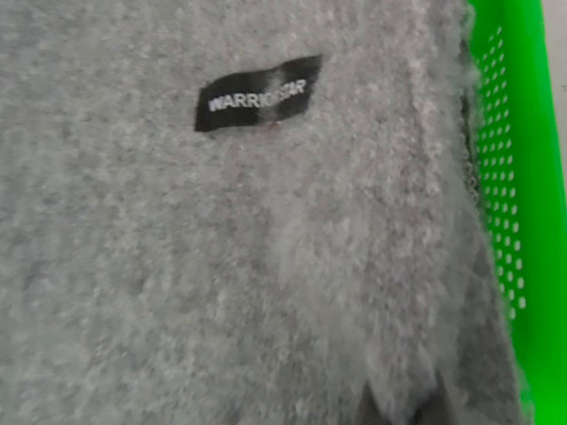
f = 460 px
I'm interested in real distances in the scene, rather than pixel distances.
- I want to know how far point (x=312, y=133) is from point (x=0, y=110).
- approximately 115 mm
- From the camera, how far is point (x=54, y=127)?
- approximately 175 mm
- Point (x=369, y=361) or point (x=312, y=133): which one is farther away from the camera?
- point (x=312, y=133)
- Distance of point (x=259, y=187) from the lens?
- approximately 140 mm
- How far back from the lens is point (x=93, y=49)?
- approximately 177 mm
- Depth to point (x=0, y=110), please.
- approximately 181 mm
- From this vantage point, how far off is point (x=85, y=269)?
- approximately 156 mm
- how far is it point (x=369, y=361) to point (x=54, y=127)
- approximately 135 mm
